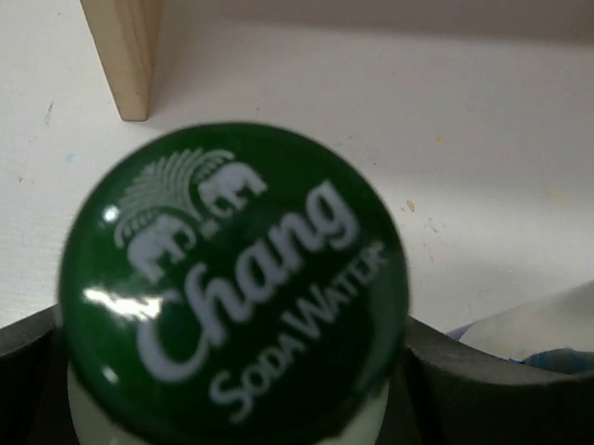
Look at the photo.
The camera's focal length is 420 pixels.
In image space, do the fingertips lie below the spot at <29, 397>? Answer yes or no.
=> no
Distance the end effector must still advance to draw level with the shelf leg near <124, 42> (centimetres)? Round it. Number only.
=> 10
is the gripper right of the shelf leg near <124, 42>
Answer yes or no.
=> yes
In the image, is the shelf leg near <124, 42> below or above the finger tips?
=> above
